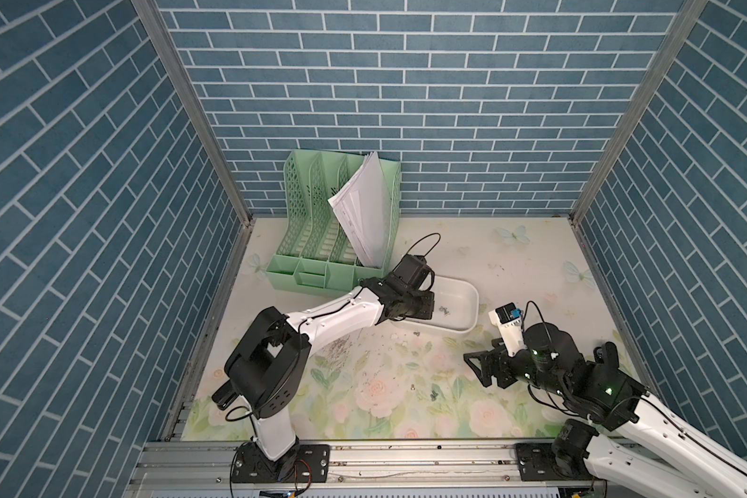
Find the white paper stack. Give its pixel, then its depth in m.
(364, 206), 0.931 m
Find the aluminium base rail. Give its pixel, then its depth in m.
(371, 483), 0.733 m
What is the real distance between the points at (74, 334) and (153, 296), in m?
0.194
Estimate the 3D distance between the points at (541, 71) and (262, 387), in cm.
93.8
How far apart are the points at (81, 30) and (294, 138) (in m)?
0.491
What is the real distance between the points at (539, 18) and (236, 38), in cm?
70.6
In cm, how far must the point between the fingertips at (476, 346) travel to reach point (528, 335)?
18.8
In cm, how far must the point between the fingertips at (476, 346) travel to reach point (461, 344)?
19.8
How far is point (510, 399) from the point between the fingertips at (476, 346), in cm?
21.4
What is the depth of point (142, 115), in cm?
77.1
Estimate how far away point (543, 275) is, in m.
1.086
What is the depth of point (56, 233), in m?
0.570
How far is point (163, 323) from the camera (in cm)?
82.7
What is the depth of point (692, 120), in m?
0.788
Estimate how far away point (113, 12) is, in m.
0.680
